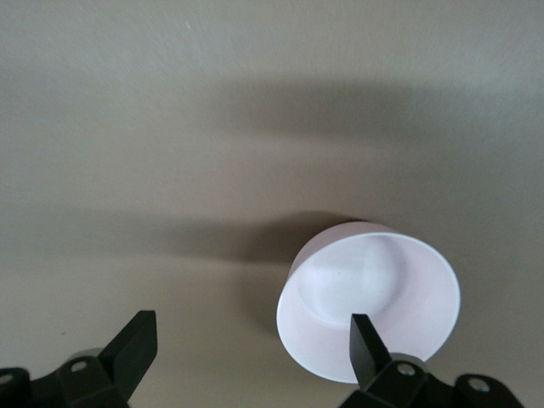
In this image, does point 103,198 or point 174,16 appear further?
point 103,198

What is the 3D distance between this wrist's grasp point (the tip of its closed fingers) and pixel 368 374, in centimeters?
6.3

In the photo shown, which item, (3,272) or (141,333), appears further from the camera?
(3,272)

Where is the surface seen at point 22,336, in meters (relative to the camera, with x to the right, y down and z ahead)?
(-0.206, 0.105, 0.267)

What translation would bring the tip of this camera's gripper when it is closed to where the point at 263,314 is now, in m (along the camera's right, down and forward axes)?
(0.002, 0.024, 0.101)

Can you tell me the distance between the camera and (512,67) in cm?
20.7

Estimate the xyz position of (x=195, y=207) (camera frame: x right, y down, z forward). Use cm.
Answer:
(-5.6, 0.0, 23.3)

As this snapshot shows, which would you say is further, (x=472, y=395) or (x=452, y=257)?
(x=452, y=257)

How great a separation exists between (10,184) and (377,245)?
0.862 feet

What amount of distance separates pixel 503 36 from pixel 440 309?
0.180m

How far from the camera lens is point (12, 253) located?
242 millimetres

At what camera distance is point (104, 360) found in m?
0.113

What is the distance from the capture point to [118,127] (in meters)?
0.213

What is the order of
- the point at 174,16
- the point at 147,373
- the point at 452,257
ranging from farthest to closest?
the point at 147,373, the point at 452,257, the point at 174,16

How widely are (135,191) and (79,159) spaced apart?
41 millimetres

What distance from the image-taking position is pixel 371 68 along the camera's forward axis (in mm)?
205

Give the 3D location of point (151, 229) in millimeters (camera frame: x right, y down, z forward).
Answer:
(-89, 16, 238)

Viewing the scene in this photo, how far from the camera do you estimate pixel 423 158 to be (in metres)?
0.225

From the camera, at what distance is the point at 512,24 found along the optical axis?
19.9 cm

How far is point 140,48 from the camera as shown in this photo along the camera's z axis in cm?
19.8

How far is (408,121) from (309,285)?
0.137 metres

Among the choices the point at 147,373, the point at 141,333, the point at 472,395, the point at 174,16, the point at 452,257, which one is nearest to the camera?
the point at 472,395

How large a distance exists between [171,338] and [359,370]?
187 mm

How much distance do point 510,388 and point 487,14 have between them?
1.016 ft

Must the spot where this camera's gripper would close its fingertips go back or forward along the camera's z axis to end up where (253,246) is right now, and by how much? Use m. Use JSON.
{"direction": "forward", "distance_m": 0.081}

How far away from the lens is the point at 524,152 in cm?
22.5

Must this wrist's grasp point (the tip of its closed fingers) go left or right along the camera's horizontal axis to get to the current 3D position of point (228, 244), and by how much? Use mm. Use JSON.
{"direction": "left", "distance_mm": 24}
